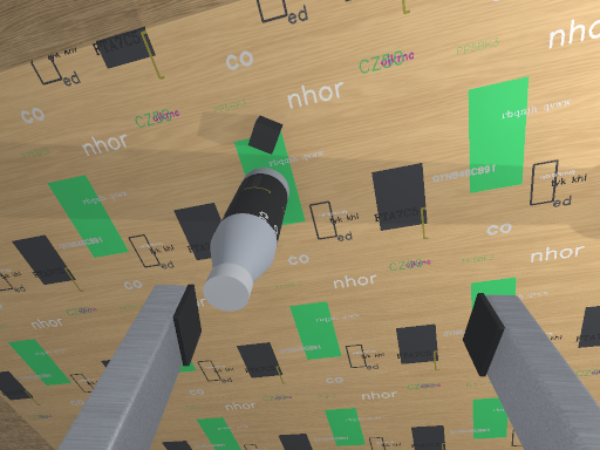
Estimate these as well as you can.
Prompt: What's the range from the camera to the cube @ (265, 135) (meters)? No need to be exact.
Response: 0.32

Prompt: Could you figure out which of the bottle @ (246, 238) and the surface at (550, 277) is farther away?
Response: surface at (550, 277)

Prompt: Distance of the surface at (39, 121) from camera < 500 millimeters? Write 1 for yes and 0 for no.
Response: 1

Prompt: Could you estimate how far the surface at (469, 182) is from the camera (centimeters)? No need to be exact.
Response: 35

